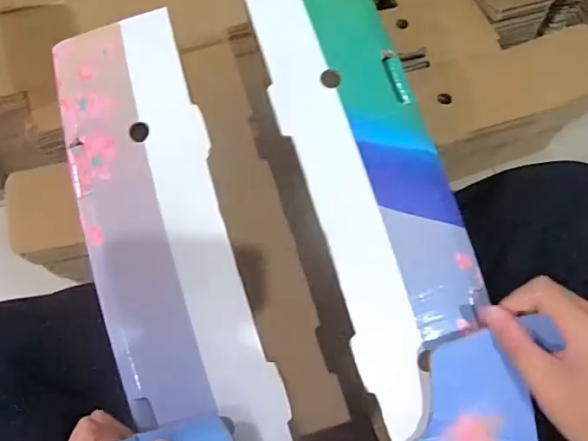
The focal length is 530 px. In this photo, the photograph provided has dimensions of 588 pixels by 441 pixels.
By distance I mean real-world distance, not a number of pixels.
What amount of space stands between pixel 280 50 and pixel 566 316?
254 millimetres

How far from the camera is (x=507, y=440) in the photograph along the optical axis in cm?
30.8

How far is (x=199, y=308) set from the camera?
323mm

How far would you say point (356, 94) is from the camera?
35.5 cm

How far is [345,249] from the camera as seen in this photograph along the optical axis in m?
0.33

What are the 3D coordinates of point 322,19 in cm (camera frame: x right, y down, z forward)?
(2.1, -14.4, 36.3)

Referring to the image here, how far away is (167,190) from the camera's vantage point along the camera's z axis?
337mm

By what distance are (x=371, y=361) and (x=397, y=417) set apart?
4.2cm

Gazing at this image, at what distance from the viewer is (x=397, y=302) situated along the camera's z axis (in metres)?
0.33

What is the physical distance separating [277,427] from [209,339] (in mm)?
68

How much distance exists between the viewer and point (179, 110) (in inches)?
13.61

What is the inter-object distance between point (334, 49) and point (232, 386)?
236 mm

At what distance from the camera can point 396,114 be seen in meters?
0.35

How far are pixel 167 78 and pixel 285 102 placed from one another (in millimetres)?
84

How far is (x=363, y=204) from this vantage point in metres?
0.34

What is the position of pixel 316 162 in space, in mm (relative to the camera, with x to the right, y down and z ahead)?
(15, -38, 343)

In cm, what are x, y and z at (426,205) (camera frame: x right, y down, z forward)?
(8.7, -0.9, 34.1)
